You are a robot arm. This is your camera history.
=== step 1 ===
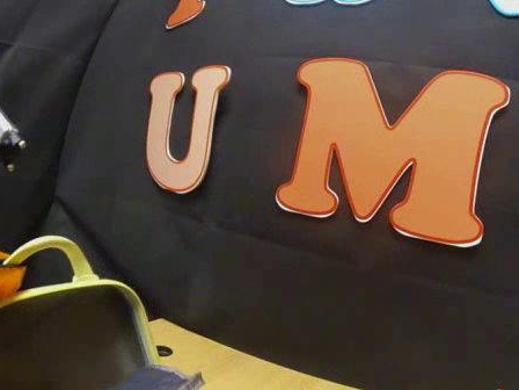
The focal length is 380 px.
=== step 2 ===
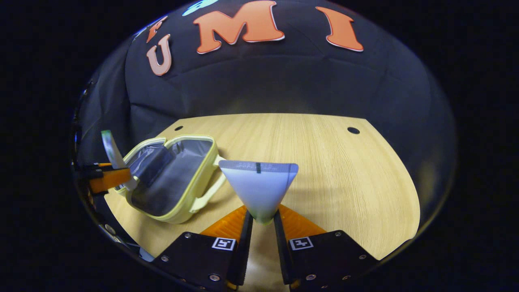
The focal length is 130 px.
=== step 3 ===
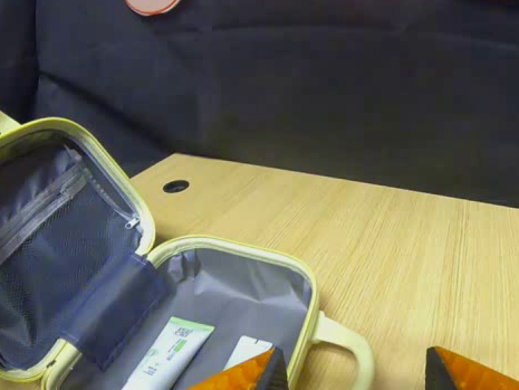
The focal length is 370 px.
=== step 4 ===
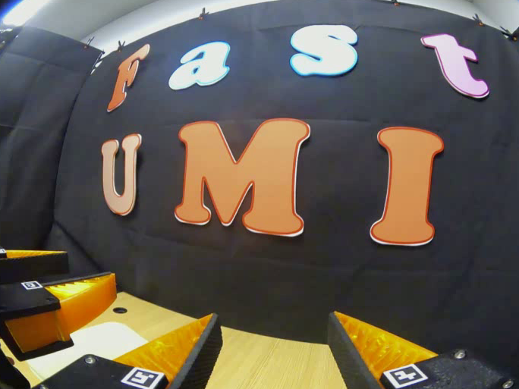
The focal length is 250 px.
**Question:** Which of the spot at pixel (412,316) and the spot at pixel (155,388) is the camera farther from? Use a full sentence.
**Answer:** Ranking the spot at pixel (412,316) and the spot at pixel (155,388) by depth, the farther comes out as the spot at pixel (412,316).

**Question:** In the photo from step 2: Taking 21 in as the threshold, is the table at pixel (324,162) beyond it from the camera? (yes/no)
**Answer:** No.

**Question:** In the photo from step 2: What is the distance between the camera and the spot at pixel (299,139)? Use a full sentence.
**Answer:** From where the picture was taken, the spot at pixel (299,139) is about 16.6 in away.

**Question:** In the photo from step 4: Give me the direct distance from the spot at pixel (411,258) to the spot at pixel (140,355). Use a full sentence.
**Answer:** The distance separating the spot at pixel (411,258) and the spot at pixel (140,355) is roughly 21.3 in.

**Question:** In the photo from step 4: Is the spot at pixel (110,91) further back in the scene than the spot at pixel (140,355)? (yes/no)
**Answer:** Yes.

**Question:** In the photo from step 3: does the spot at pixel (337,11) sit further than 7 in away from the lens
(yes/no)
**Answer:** Yes.

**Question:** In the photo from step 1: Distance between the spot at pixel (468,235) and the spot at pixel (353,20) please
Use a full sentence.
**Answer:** Measured in 3D, the distance from the spot at pixel (468,235) to the spot at pixel (353,20) is 17.5 in.

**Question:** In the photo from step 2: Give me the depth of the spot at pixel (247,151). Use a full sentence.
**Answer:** The spot at pixel (247,151) has a depth from the camera of 16.1 in.

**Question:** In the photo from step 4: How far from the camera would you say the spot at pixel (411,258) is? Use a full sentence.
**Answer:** From the lens, the spot at pixel (411,258) is about 17.8 in away.

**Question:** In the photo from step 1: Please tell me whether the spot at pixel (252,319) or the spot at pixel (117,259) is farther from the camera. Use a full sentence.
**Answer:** For the spot at pixel (252,319) versus the spot at pixel (117,259), the deeper object is the spot at pixel (117,259).

